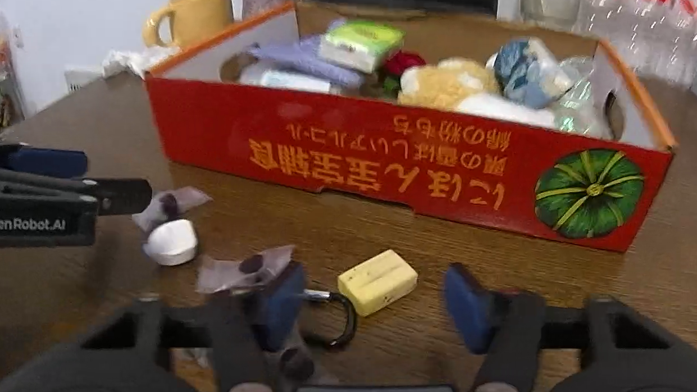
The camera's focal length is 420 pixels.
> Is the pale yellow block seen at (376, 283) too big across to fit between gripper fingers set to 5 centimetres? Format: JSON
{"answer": false}
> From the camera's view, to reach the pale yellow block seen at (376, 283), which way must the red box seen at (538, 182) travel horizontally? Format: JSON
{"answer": "left"}
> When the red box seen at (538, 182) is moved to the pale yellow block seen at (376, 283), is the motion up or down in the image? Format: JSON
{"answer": "down"}
